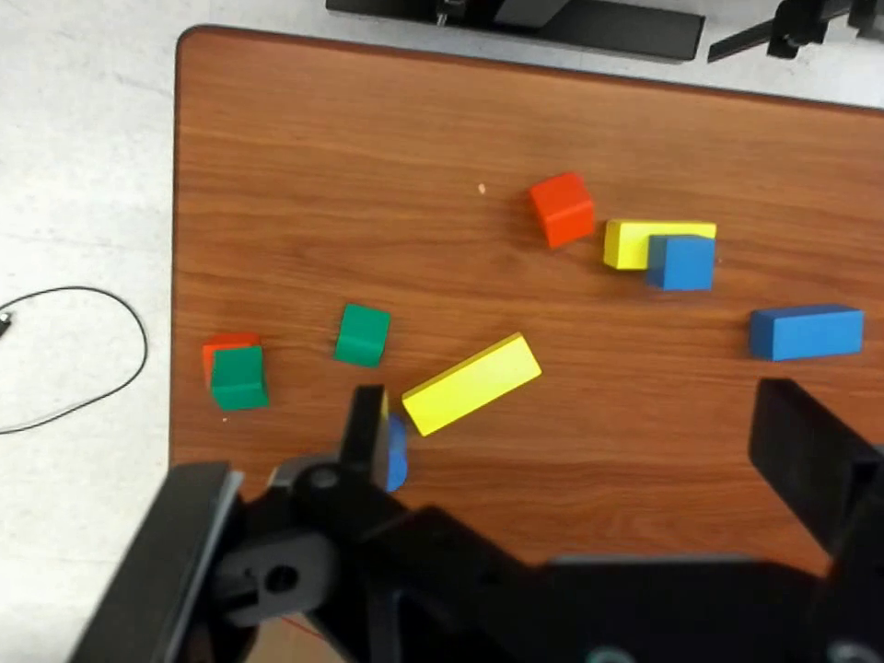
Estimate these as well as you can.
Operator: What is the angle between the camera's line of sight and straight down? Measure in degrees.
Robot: 15°
